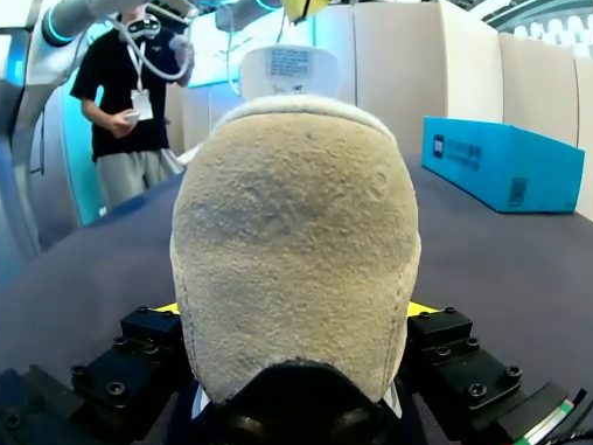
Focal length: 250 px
Is pixel <189, 109> in front of pixel <393, 41>, as seen from the camera? Format: JSON -> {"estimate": false}
Could you estimate how far pixel <388, 91> is from the camera, in meters? Format: JSON -> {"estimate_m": 1.55}
What depth would a depth sensor at the camera report for pixel <347, 41>, in meters? Format: JSON -> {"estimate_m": 1.50}
From pixel <347, 41>, how far is pixel <393, 41>, in meters? Format: JSON -> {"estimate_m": 0.38}
